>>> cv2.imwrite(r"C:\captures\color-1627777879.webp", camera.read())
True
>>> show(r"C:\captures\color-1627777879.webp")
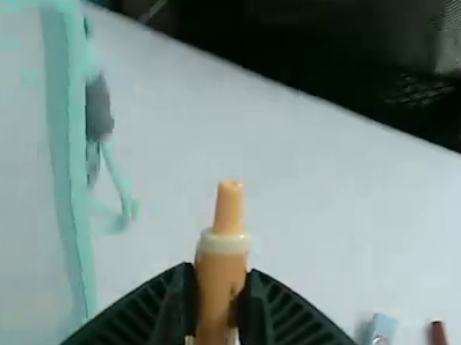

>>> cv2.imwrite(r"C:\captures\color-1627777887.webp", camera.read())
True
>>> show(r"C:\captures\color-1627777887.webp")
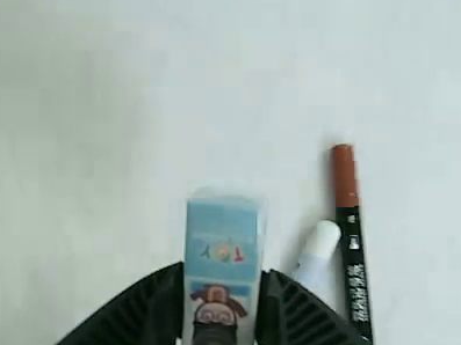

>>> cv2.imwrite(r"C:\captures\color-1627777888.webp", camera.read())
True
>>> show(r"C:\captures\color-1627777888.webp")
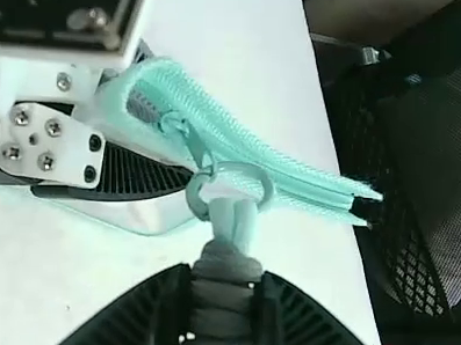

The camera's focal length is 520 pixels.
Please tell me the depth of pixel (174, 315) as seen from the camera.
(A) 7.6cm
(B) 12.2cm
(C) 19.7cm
B
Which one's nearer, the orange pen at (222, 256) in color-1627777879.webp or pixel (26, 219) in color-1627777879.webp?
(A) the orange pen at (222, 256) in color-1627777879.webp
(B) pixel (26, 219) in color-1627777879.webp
A
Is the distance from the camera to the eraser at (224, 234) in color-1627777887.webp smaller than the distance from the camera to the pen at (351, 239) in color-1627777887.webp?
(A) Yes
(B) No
A
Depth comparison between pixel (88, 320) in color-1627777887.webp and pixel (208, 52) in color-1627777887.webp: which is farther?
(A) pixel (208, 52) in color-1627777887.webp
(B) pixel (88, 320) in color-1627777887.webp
A
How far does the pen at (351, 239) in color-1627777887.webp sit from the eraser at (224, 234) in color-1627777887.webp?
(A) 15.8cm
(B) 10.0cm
B
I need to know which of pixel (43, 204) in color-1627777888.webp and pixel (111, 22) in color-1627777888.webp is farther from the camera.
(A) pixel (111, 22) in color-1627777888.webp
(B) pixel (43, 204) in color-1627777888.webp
B
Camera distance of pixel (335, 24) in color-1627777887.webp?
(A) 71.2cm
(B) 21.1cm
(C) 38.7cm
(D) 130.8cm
B
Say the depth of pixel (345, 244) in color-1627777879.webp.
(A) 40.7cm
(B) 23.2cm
A
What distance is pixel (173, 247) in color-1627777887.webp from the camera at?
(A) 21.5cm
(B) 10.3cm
A
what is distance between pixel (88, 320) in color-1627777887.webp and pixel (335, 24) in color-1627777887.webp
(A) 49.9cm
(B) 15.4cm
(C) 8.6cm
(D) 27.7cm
B
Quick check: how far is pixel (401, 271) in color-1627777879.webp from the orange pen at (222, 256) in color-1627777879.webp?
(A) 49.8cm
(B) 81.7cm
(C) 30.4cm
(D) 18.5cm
C
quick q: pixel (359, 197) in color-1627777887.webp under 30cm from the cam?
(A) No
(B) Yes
B
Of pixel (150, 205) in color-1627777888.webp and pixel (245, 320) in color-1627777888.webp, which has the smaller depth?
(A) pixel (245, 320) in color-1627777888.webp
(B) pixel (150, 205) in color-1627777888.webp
A
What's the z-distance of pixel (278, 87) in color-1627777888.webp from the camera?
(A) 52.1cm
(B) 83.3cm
A
